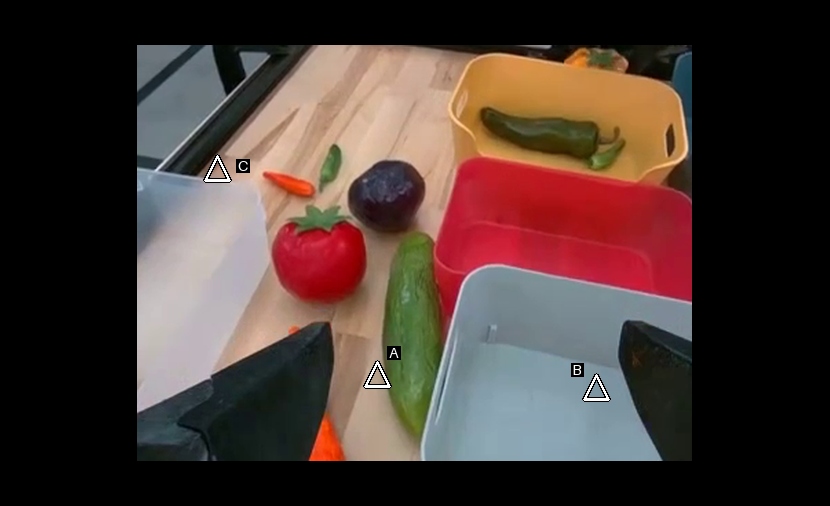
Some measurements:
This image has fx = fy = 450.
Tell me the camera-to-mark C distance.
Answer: about 46.4cm
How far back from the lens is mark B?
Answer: about 30.2cm
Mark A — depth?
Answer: about 31.4cm
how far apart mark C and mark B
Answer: about 40.6cm
